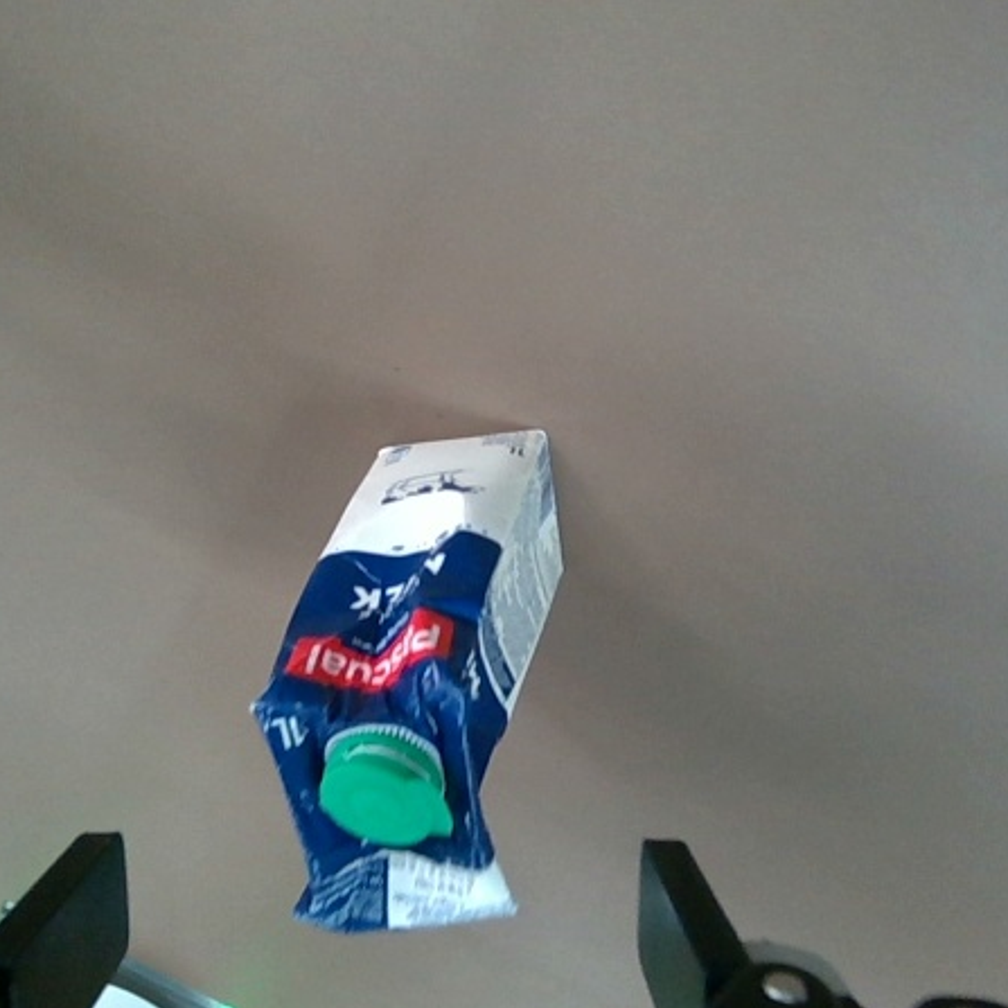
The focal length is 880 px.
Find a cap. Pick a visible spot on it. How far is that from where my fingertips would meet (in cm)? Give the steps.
Where the fingertips would meet: at (392, 860), depth ≈ 16.4 cm
Cap: at (382, 792), depth ≈ 21.3 cm
Ahead = object depth − fingertip depth = 21.3 − 16.4 = 4.9 cm
Right of the fingertips ≈ -0.6 cm
Down from the fingertips ≈ 0.1 cm
Total distance = √(ahead² + right² + down²) = √(4.9² + (-0.6)² + 0.1²) = 4.9 cm
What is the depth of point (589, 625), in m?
0.413
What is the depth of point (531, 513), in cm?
32.8
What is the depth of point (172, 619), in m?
0.452
